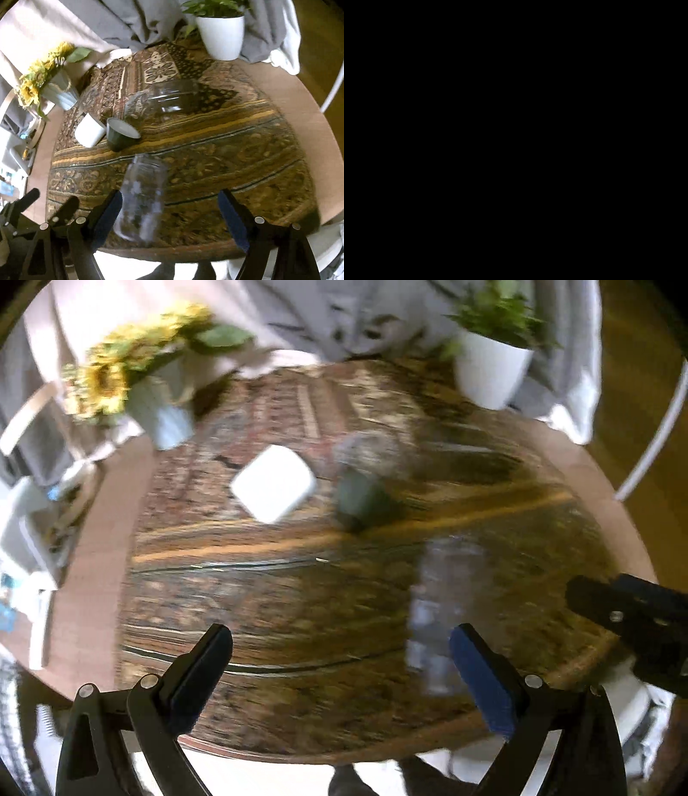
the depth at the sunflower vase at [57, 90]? 378 mm.
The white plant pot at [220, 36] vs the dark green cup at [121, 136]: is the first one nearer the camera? Nope.
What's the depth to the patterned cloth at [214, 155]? 238 mm.
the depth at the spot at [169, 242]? 182 mm.
